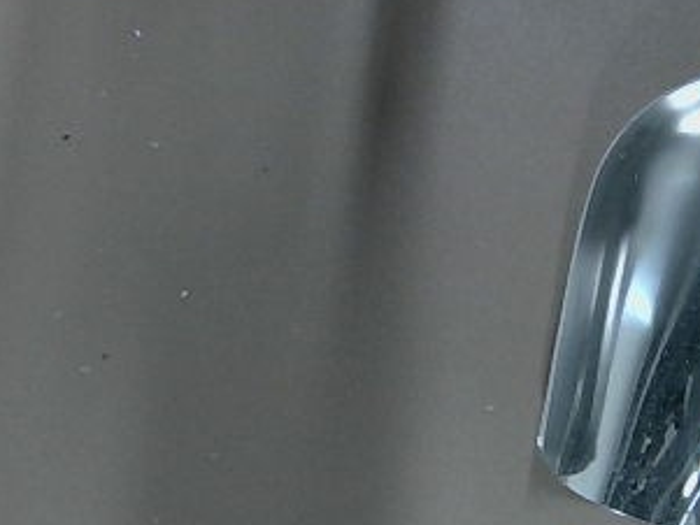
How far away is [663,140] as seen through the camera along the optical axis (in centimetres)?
31.8

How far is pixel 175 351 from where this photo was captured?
37.3cm

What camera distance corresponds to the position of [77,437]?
14.75 inches

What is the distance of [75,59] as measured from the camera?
381 millimetres

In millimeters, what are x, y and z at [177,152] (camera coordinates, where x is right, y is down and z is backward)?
(-59, -38, -376)

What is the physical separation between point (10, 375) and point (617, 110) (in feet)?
0.741

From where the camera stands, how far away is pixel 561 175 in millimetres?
362

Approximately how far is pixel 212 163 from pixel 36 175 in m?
0.061

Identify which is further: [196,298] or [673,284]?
[196,298]

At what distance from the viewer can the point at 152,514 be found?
371 millimetres

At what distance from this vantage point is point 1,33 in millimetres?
385

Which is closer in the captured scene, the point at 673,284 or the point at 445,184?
the point at 673,284

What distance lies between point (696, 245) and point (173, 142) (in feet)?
0.587

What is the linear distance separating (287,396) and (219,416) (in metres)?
0.024

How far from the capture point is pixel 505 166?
0.363m

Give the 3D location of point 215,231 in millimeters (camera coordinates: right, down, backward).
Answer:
(-46, -11, -373)

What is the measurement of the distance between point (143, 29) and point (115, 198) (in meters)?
0.060

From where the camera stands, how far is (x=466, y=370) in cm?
36.2

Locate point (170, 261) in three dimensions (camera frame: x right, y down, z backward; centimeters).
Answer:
(-6.1, -0.1, -37.4)

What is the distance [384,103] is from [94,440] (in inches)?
5.94
